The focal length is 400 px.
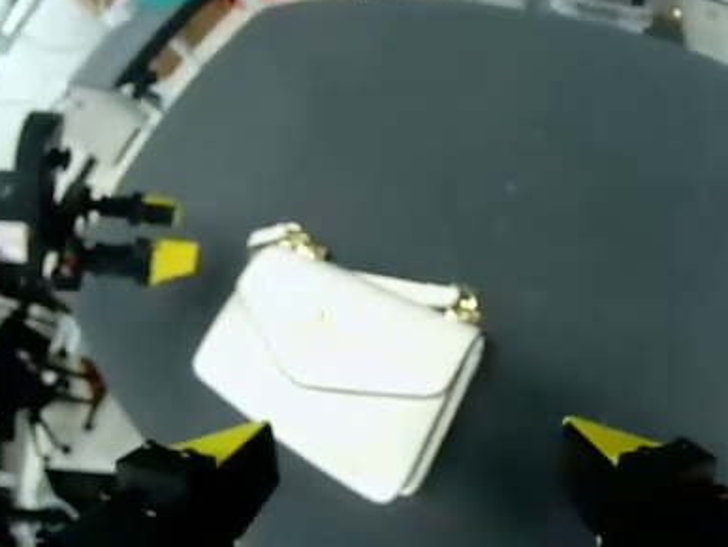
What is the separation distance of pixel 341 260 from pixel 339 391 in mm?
138

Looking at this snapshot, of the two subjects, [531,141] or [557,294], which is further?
[531,141]

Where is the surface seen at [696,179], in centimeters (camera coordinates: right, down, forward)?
(28.4, -8.5, 25.0)

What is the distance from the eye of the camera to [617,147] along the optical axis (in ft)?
0.956

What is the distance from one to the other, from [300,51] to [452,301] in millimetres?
463

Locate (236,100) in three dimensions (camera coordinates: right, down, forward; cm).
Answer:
(-20.2, -26.2, 55.2)

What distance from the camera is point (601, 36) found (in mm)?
340

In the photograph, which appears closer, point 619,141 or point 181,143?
point 619,141

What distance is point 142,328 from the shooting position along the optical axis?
45.7 cm

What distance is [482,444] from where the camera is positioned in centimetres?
25.9

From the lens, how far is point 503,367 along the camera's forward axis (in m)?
0.273

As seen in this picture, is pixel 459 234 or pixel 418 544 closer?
pixel 418 544

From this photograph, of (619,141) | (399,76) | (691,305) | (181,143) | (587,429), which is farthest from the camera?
(181,143)

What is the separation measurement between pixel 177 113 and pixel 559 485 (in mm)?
760

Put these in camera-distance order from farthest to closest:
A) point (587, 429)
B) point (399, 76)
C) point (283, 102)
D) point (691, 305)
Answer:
point (283, 102) > point (399, 76) > point (691, 305) > point (587, 429)

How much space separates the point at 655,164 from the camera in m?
0.271

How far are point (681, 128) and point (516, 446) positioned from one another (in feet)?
1.065

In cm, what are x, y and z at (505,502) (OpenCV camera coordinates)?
(9.5, 16.3, 23.6)

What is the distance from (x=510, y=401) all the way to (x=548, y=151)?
0.718 feet

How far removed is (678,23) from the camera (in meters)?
0.770

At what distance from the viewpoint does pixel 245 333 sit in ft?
1.001

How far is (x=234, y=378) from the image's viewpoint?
29.4 centimetres
